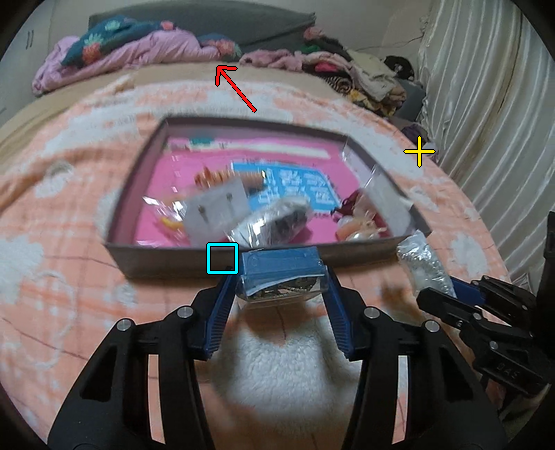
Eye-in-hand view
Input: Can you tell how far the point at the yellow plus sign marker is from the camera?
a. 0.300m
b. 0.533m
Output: b
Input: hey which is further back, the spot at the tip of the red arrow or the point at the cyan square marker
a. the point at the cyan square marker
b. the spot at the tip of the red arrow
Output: b
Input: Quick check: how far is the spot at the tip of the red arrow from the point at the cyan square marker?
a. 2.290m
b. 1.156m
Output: b
